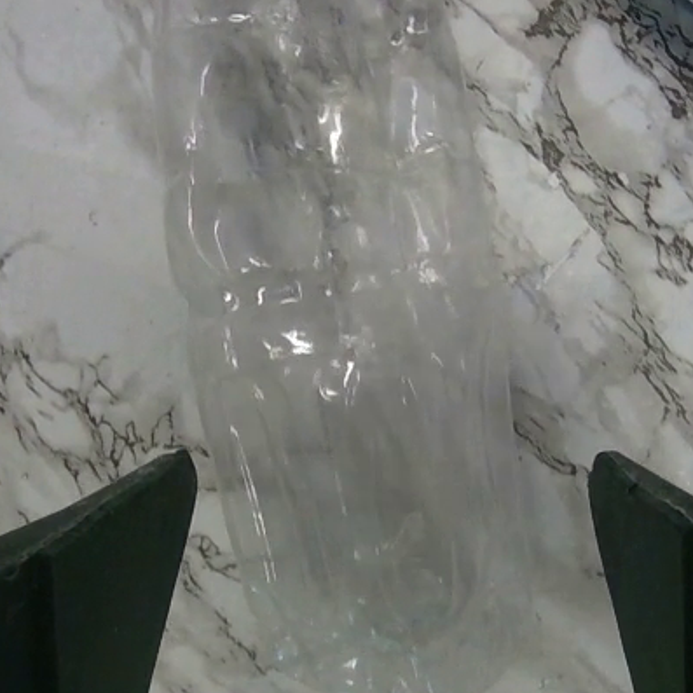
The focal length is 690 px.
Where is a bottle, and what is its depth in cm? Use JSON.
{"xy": [337, 278], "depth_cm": 18.5}
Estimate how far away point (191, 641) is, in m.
0.200
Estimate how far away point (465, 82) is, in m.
0.177
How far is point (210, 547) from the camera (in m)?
0.197
